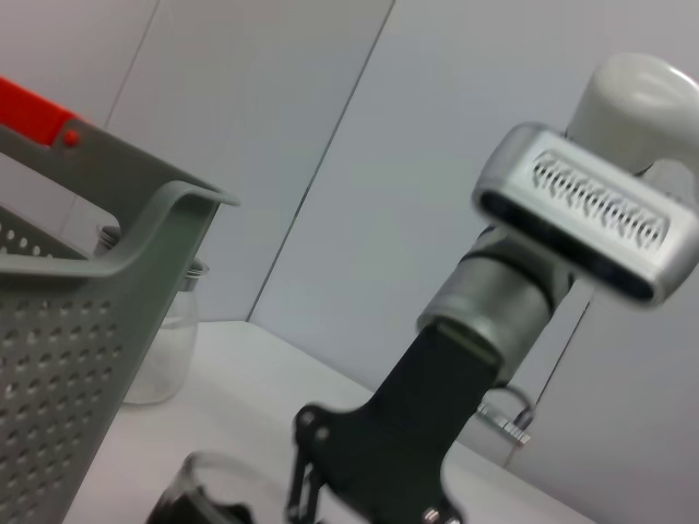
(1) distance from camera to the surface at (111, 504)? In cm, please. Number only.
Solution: 38.1
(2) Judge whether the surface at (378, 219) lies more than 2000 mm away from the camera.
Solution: No.
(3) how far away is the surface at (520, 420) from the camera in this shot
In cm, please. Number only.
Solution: 81.6
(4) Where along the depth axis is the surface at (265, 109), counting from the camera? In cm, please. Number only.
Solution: 72.9
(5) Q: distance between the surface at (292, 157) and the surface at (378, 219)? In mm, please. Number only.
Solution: 140
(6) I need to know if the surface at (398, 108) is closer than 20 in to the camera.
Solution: No.
